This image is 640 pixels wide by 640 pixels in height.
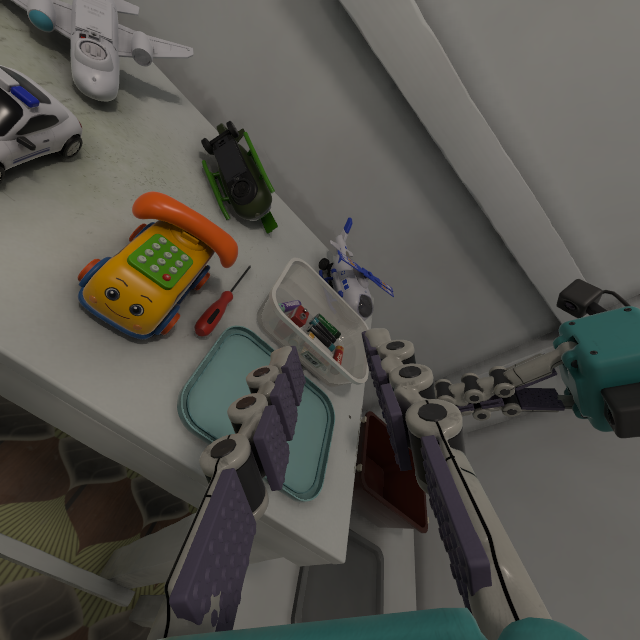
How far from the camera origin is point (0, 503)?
2.188 feet

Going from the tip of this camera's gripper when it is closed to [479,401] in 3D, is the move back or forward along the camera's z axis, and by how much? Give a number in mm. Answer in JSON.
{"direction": "forward", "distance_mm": 123}

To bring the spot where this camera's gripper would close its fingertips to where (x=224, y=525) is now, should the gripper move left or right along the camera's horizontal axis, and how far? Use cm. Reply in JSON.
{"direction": "left", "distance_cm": 2.9}

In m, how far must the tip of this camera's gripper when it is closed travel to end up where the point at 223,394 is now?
0.196

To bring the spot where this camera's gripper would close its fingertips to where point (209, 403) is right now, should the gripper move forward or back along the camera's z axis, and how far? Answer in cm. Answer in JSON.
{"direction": "forward", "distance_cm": 14.6}

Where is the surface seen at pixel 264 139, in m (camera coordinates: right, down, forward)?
(-0.109, -0.353, 0.613)

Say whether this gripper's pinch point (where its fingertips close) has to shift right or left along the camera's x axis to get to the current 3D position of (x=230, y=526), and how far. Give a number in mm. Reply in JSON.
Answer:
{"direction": "left", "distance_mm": 28}

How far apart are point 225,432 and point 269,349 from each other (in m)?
0.117

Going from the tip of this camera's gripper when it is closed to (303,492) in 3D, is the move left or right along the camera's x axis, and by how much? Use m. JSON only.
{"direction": "left", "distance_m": 0.023}

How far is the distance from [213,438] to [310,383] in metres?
0.151

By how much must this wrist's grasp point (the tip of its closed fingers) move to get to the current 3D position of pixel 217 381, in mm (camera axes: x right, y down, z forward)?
(-108, 35, 163)

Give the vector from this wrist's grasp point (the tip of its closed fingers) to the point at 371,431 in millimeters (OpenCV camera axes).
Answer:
(130, 270, 683)

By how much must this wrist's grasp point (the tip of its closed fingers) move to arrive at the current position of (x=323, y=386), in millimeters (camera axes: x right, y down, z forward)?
(-1, 65, 280)

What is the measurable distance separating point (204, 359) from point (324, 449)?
176 millimetres

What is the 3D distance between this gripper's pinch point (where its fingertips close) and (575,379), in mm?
200

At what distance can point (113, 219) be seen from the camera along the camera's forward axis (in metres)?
0.319

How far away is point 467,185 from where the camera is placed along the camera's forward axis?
1.812 ft

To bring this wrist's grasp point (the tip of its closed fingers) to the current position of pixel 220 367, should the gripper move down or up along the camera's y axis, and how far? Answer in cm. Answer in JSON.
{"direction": "down", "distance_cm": 2.3}

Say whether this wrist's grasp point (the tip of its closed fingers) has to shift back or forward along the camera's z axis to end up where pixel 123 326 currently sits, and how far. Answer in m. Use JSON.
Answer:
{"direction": "forward", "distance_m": 0.109}

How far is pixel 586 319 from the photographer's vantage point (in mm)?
240
